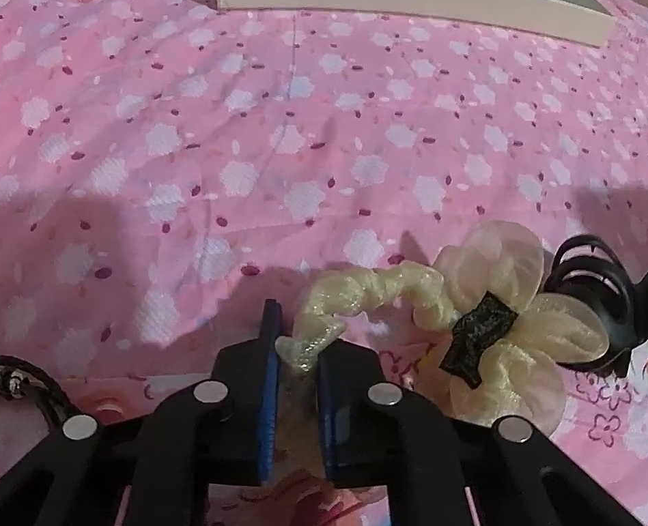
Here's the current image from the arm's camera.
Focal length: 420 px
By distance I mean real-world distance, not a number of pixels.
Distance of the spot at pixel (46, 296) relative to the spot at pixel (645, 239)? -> Estimated: 0.270 m.
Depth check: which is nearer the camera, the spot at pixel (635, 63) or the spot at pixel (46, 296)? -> The spot at pixel (46, 296) is closer.
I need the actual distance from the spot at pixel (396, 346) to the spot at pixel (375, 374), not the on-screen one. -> I'd say 0.046 m.
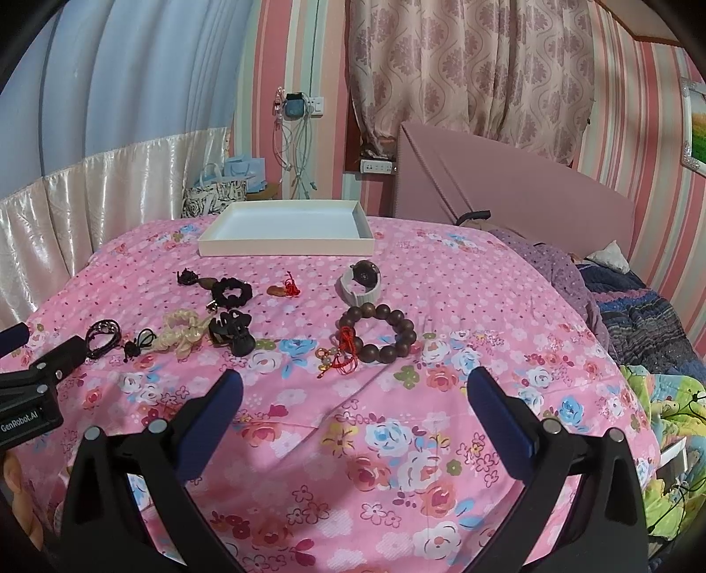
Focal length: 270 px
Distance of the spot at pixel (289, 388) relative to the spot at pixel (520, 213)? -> Estimated: 1.399 m.
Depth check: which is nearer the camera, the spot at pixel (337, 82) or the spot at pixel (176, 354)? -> The spot at pixel (176, 354) is closer.
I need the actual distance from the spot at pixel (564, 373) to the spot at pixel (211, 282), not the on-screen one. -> I'd say 0.519 m.
